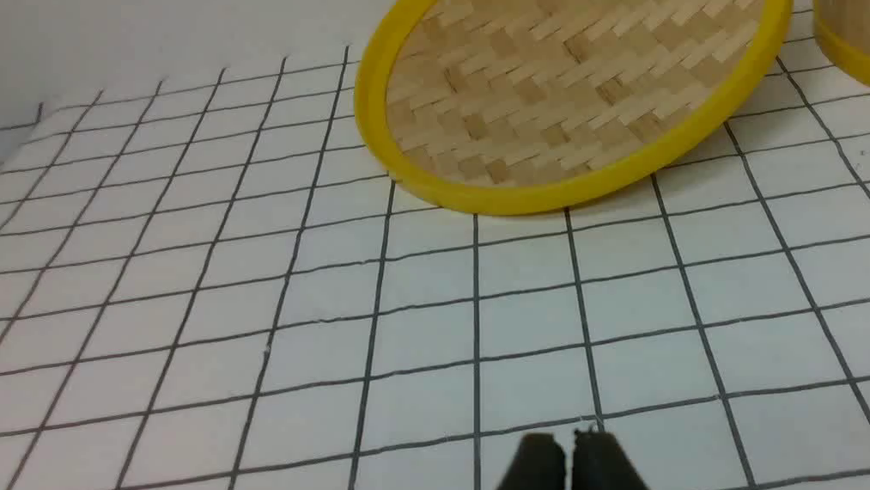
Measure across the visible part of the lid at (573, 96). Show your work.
True size ≈ 21.7 cm
Endpoints: (355, 96), (748, 96)
Size in the image = 748 − 355 = 393 px
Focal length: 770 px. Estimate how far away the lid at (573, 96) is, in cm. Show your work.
Distance from the camera = focal length × true size / size in the image = 770 × 21.7 / 393 = 42.5 cm
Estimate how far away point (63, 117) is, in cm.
51.8
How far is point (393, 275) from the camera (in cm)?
36.5
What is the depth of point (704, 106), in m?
0.38
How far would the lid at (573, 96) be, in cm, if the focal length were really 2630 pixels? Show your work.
Distance from the camera = focal length × true size / size in the image = 2630 × 21.7 / 393 = 145.2 cm
